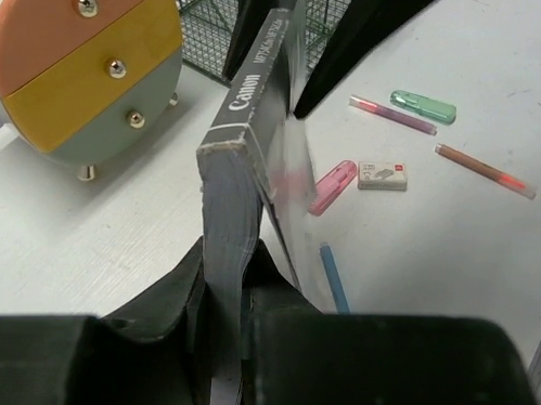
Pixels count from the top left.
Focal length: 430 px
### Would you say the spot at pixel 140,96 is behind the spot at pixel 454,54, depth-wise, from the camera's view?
No

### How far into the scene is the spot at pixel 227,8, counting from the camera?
28.3 inches

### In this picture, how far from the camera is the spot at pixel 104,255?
18.9 inches

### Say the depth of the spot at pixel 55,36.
15.0 inches

